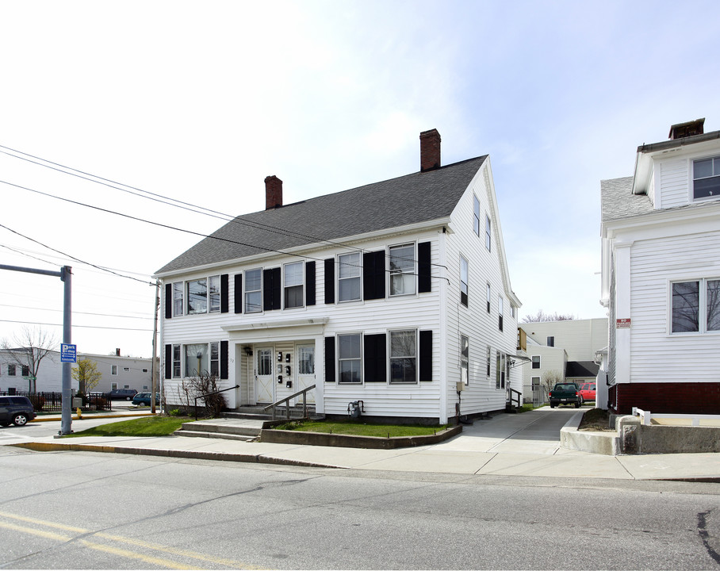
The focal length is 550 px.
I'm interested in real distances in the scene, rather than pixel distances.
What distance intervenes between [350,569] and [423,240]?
12254 mm

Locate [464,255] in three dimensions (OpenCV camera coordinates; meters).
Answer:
(3.43, -0.98, 17.97)

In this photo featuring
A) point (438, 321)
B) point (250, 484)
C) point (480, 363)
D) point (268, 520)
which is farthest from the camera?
point (480, 363)

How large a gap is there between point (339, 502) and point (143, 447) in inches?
343

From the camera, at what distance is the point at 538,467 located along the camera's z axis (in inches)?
380

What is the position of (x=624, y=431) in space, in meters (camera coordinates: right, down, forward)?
(4.96, 2.73, 10.25)

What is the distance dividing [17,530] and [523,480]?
6.89 metres

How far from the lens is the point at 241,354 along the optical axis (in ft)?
66.0

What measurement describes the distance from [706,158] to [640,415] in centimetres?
669

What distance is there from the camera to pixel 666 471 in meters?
8.38

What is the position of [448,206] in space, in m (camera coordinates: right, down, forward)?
(2.64, -2.35, 16.28)

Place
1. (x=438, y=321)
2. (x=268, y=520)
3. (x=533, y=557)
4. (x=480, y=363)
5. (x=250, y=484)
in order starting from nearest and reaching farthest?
(x=533, y=557) < (x=268, y=520) < (x=250, y=484) < (x=438, y=321) < (x=480, y=363)

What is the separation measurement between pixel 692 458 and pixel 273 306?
13425 mm

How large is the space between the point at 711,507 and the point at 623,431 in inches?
160

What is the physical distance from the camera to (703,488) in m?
7.34

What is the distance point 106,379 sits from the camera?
6284 centimetres

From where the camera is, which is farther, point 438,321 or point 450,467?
point 438,321

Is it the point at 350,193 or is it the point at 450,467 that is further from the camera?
the point at 350,193

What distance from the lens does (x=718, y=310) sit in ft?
40.8

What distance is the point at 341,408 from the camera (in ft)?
55.9

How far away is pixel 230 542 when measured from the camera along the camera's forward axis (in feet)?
18.2

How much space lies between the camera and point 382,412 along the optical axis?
16.3 meters

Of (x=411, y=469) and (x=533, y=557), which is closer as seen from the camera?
(x=533, y=557)
